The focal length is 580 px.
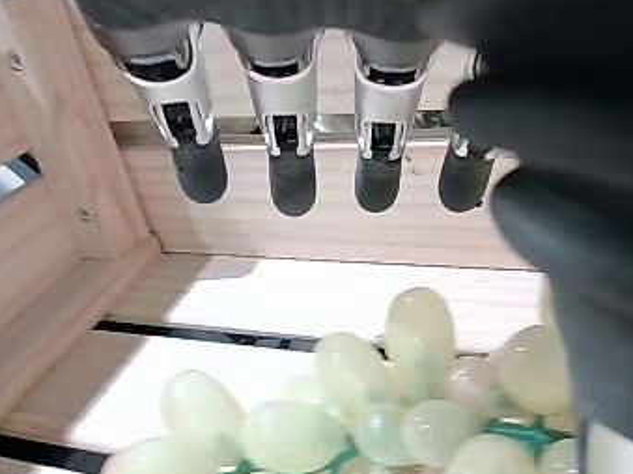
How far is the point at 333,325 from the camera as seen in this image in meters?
0.277

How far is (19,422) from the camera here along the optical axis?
0.246 metres

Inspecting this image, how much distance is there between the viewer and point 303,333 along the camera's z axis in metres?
0.277

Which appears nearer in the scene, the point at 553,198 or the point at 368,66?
the point at 553,198

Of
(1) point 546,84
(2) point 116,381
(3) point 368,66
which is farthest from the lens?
(2) point 116,381

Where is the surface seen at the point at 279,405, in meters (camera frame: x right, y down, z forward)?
(-0.011, 0.051, 0.172)

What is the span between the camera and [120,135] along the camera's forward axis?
325 millimetres

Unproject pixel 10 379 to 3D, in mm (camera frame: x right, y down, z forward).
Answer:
(-133, 63, 255)

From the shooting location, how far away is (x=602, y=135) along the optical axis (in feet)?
0.171

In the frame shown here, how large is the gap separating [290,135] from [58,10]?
192 mm

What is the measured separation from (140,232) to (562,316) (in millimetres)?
308

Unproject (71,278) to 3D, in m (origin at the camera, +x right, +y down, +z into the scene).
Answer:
(-0.130, 0.024, 0.319)

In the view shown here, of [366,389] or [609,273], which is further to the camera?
[366,389]

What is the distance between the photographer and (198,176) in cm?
15.9

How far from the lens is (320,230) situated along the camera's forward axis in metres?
0.320

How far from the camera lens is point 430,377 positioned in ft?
0.567

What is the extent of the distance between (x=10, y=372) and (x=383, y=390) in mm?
177

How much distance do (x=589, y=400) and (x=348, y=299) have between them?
229 millimetres

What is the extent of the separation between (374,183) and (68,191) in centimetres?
20.8

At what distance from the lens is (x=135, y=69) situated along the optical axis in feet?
0.409

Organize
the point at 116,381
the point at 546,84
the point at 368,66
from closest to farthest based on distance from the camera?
the point at 546,84 < the point at 368,66 < the point at 116,381

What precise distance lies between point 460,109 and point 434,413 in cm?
10.9

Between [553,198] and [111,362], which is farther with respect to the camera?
[111,362]
